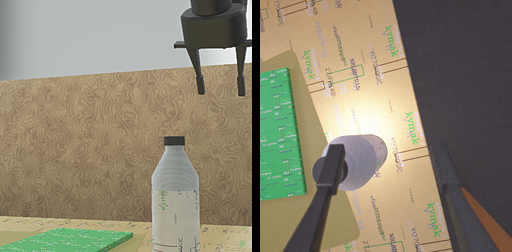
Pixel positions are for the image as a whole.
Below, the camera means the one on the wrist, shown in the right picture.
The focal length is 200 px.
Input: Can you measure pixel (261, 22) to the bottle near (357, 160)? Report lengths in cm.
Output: That's roughly 37.7 cm.
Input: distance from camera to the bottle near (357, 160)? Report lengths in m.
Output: 0.213 m or so.
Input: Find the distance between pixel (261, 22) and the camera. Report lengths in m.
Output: I'd estimate 0.402 m.
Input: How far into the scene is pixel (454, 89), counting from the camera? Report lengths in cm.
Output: I'd say 121.7 cm.
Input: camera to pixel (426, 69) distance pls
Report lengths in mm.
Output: The depth is 1241 mm.
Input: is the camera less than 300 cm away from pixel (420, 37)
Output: yes
